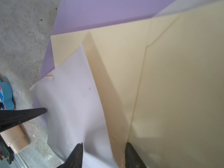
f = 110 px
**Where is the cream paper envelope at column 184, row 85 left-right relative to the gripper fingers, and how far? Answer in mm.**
49 mm right

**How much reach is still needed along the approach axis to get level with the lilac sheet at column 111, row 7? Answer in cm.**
about 2.9 cm

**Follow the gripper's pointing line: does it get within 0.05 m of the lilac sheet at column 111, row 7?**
no

